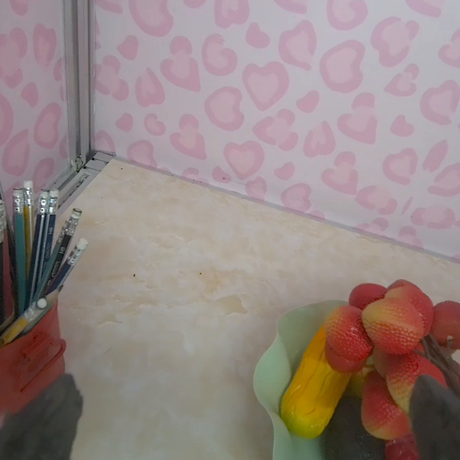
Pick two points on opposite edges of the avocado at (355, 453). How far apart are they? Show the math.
Physical size: about 5.2 cm
Edge pixels: (324, 457), (384, 450)
Size in the image = sqrt((384 - 324)^2 + (457 - 450)^2) = 60 px
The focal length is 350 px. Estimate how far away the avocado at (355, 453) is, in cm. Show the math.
Depth = focal length * physical size / size in the image = 350 * 5.2 / 60 = 30.3 cm
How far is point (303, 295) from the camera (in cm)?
49.1
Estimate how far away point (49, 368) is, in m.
0.288
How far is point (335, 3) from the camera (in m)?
0.497
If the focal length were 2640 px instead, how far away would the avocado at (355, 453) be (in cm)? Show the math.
Depth = focal length * physical size / size in the image = 2640 * 5.2 / 60 = 228.8 cm
